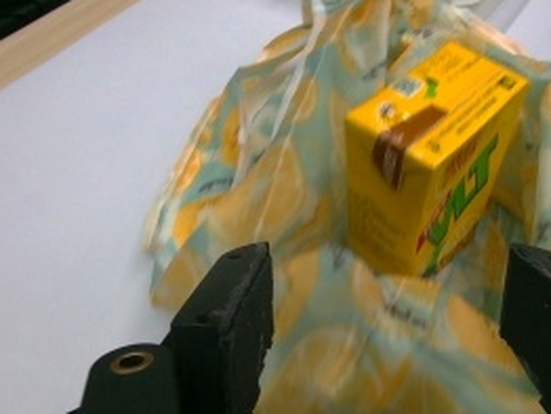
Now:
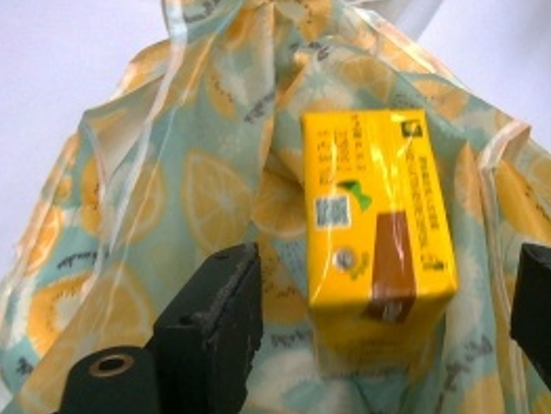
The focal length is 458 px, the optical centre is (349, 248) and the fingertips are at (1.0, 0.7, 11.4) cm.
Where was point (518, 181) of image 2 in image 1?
out of view
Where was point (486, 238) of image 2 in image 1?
out of view
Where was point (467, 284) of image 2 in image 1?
out of view
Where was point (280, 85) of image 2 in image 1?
[390, 58]
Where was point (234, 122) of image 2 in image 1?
[355, 79]
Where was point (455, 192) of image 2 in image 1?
[541, 115]
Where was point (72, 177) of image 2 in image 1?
[213, 128]
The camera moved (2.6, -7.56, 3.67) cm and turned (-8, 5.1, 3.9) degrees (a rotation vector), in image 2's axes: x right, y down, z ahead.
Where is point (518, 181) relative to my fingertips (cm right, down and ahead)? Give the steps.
Match in image 1: out of view, so can't triangulate
Depth ≈ 17.1 cm
Right of the camera = (x − centre x) × depth / focal length = (518 − 349) × 17.1 / 458 = 6.3 cm
Down from the camera = (y − centre y) × depth / focal length = (181 − 248) × 17.1 / 458 = -2.5 cm
From the fingertips = (right, down, depth) − fingertips = (6.3, -2.5, 17.1) − (1.0, 0.7, 11.4) = (5.3, -3.2, 5.7) cm
Between the fingers? no
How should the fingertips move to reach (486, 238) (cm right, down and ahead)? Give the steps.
Match in image 1: out of view, so can't triangulate
Depth ≈ 16.5 cm
Right of the camera = (x − centre x) × depth / focal length = (486 − 349) × 16.5 / 458 = 4.9 cm
Down from the camera = (y − centre y) × depth / focal length = (238 − 248) × 16.5 / 458 = -0.4 cm
From the fingertips = (right, down, depth) − fingertips = (4.9, -0.4, 16.5) − (1.0, 0.7, 11.4) = (3.9, -1.1, 5.1) cm
Between the fingers? no
